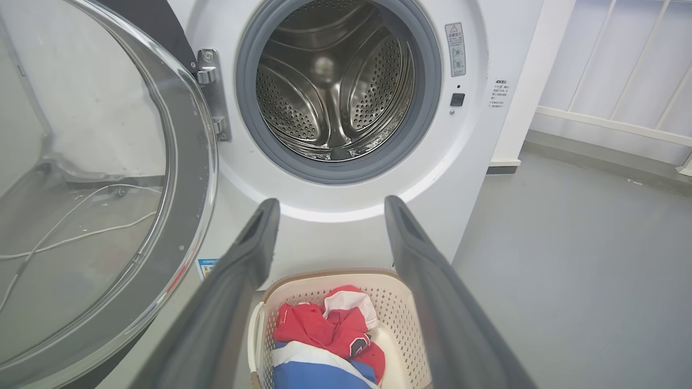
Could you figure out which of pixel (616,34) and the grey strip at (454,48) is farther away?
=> pixel (616,34)
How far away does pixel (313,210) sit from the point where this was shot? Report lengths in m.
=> 0.549 meters
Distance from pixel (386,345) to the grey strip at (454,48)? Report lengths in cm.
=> 59.0 centimeters
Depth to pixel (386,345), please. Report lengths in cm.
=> 55.7 centimeters
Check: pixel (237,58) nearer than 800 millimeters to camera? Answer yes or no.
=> yes
